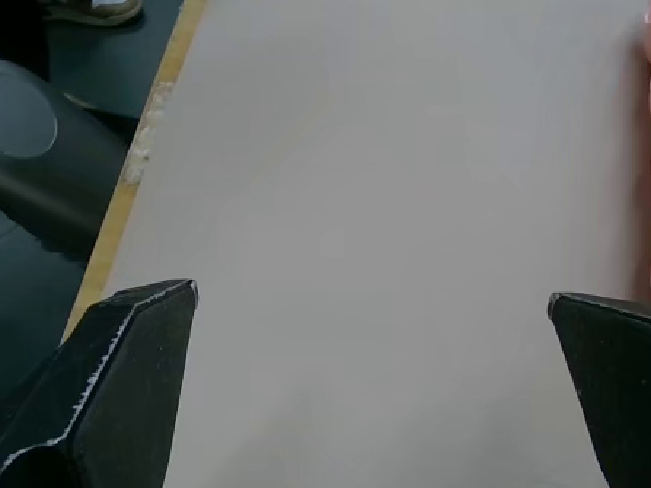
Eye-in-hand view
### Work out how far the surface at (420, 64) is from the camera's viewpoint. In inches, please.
10.4 in

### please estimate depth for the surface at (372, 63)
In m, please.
0.262 m

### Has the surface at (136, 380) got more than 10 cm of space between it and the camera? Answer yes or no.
No

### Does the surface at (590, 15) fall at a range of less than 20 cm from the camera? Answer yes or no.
No

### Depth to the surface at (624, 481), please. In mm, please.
80 mm

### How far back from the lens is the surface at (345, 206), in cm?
22.7 cm

